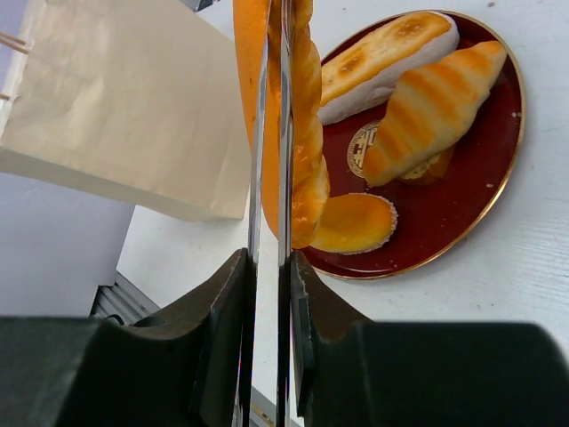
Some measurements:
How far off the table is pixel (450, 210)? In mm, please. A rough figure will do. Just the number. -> 0
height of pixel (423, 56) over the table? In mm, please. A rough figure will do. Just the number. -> 37
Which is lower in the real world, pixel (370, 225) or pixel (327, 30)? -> pixel (327, 30)
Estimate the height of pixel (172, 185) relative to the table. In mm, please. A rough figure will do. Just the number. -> 128
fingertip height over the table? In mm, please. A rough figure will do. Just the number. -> 229
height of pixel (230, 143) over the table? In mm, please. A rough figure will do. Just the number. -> 52
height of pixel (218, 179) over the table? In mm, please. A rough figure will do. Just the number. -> 58
